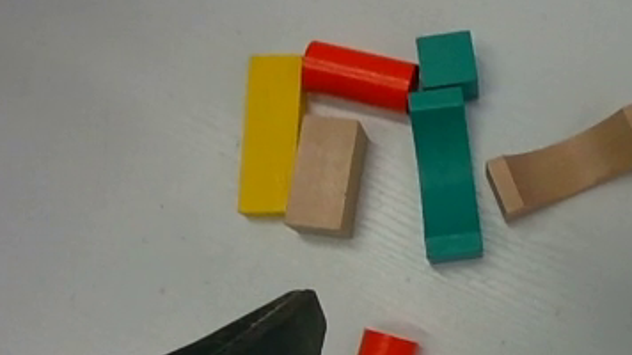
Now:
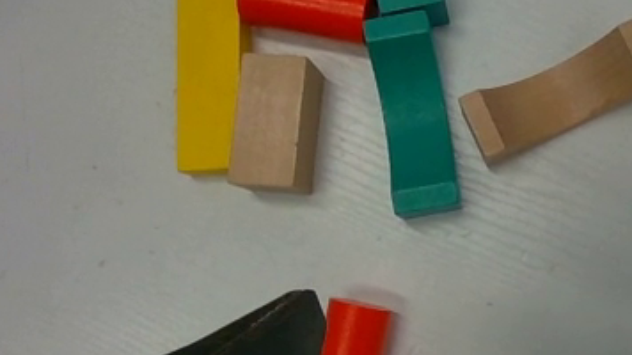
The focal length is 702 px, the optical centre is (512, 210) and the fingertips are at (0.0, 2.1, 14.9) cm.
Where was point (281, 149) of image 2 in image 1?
[332, 197]
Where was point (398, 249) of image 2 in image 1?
[425, 290]
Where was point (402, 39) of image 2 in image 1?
[439, 110]
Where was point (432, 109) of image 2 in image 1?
[460, 170]
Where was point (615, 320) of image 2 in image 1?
out of view
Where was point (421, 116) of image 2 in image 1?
[451, 176]
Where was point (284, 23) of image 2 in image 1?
[339, 92]
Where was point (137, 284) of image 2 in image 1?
[192, 311]
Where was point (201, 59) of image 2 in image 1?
[266, 118]
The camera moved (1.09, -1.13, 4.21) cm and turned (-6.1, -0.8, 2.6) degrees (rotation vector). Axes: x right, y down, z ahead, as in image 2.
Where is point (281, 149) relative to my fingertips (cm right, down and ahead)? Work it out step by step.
In image 1: (332, 197)
Lens distortion: small
Corrected for the turn = (332, 197) rotated by (6.1, 0.8, -2.6) degrees = (339, 130)
Parallax in x = 339 − 281 = 58 px
Pixels from centre = 339 − 512 = -173 px
Depth = (focal length × move right − pixels from centre × move ahead) ÷ parallax = (702 × 1.09 − (-173) × 4.21) ÷ 58 = (765.18 − (-728.33)) ÷ 58 = 1493.51 ÷ 58 = 25.8 cm
Right of the camera = (x − centre x) × depth ÷ focal length = (281 − 512) × 25.8 ÷ 702 = -8.5 cm
Down from the camera = (y − centre y) × depth ÷ focal length = (149 − 210) × 25.8 ÷ 702 = -2.2 cm
Offset = (right, down, depth) − fingertips = (-8.5, -2.2, 25.8) − (0.0, 2.1, 14.9) = (-8.5, -4.3, 10.9) cm
Between the fingers? no
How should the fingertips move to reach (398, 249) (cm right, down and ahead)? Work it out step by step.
In image 1: (425, 290)
Lens distortion: small
Corrected for the turn = (425, 290) rotated by (6.1, 0.8, -2.6) degrees = (437, 218)
Parallax in x = 437 − 398 = 39 px
Pixels from centre = 437 − 512 = -75 px
Depth = (focal length × move right − pixels from centre × move ahead) ÷ parallax = (702 × 1.09 − (-75) × 4.21) ÷ 39 = (765.18 − (-315.75)) ÷ 39 = 1080.93 ÷ 39 = 27.7 cm
Right of the camera = (x − centre x) × depth ÷ focal length = (398 − 512) × 27.7 ÷ 702 = -4.5 cm
Down from the camera = (y − centre y) × depth ÷ focal length = (249 − 210) × 27.7 ÷ 702 = 1.5 cm
Offset = (right, down, depth) − fingertips = (-4.5, 1.5, 27.7) − (0.0, 2.1, 14.9) = (-4.5, -0.6, 12.8) cm
Between the fingers? no
